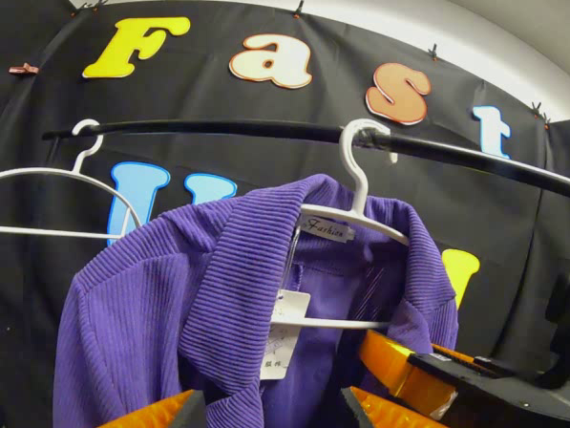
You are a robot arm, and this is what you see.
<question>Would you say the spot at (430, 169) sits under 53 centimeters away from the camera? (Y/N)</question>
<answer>N</answer>
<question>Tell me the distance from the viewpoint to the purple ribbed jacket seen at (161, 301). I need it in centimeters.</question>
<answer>17.6 centimeters</answer>
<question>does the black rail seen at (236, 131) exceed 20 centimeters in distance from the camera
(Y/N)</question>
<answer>Y</answer>
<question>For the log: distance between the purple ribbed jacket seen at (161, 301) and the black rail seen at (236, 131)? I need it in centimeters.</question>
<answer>19.0 centimeters</answer>
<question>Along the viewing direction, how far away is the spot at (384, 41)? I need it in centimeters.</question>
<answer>84.3 centimeters</answer>
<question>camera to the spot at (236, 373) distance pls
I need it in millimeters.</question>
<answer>157 millimeters</answer>
